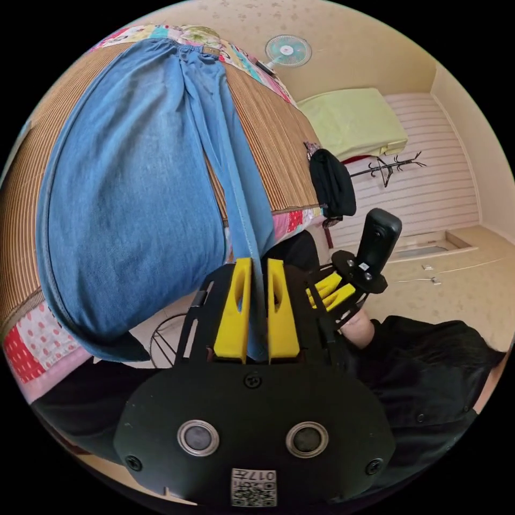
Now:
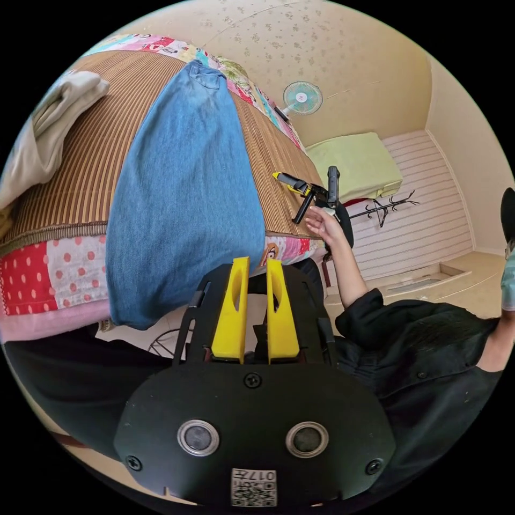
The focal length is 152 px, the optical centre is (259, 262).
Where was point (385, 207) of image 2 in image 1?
[390, 166]
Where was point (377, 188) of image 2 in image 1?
[381, 146]
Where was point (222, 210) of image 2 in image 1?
[171, 200]
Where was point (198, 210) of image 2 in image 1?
[133, 214]
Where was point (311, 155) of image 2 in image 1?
[304, 109]
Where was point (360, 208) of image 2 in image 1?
[363, 166]
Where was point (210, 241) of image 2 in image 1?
[156, 248]
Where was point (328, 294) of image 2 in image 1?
[330, 256]
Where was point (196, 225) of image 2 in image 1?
[132, 236]
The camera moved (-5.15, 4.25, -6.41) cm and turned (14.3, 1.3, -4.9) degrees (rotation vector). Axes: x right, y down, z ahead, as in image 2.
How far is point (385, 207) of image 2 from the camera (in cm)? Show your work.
Match in image 1: (390, 166)
Lens distortion: too large to triangulate
Estimated depth ≈ 154.8 cm
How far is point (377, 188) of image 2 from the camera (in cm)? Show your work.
Match in image 1: (381, 146)
Lens distortion: too large to triangulate
Estimated depth ≈ 146.5 cm
